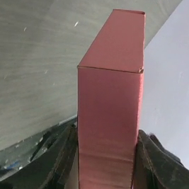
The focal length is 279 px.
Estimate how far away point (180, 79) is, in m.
0.797
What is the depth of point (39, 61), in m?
0.273
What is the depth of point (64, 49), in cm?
30.7
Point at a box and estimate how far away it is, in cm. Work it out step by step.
Pixel: (110, 115)
Endpoints: (78, 115), (139, 116)
Size in the image = sqrt((139 - 78)**2 + (116 - 115)**2) = 61 px
Actual size ~ 2.4 cm
Depth = focal length * actual size / size in the image = 279 * 2.4 / 61 = 11.0 cm
